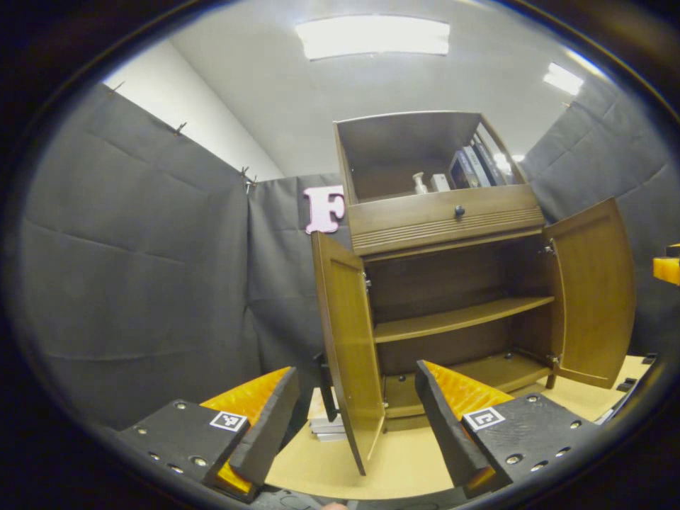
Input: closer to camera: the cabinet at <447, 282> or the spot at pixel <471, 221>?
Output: the spot at pixel <471, 221>
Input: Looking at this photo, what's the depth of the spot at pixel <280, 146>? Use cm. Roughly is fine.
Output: ~152 cm
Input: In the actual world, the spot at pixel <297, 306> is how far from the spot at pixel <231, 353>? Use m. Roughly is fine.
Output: ~0.28 m
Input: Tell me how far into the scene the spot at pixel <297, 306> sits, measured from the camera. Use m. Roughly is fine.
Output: ~0.73 m
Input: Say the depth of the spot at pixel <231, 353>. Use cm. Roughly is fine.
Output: ~58 cm
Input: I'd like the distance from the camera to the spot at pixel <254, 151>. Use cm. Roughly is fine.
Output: ~138 cm
